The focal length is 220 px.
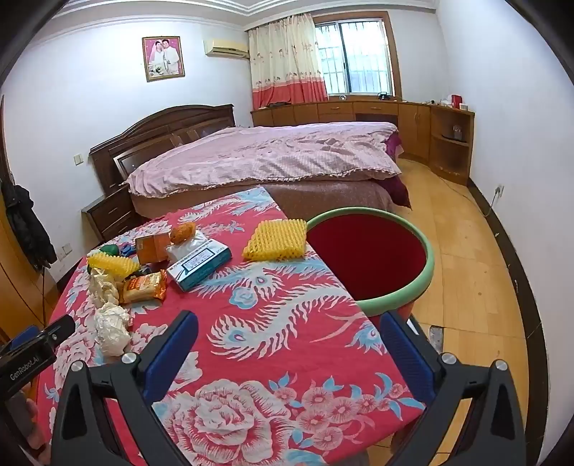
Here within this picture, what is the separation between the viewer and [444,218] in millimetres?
1277

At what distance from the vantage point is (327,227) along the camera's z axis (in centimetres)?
42.9

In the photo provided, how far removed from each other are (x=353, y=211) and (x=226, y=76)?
3.37 meters

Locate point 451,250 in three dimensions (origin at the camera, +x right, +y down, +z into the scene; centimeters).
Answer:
(94.1, 0.7, 101.4)

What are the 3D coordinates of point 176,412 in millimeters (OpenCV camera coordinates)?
(-101, 148, 139)

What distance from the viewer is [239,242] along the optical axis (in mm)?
349

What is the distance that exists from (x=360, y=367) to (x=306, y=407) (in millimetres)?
56

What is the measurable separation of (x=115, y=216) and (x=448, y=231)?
8.176ft

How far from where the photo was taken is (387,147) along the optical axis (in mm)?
1119

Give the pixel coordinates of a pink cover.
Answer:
(266, 154)

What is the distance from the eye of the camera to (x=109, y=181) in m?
1.52

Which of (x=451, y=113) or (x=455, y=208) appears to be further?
(x=451, y=113)

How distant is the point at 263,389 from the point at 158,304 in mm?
191

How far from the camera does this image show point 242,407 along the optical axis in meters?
0.14

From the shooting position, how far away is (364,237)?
434 millimetres

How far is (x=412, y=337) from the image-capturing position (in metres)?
0.08

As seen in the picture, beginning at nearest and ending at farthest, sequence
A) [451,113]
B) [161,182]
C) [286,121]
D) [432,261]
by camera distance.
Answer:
[432,261] < [161,182] < [451,113] < [286,121]

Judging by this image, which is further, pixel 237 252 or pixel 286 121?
pixel 286 121
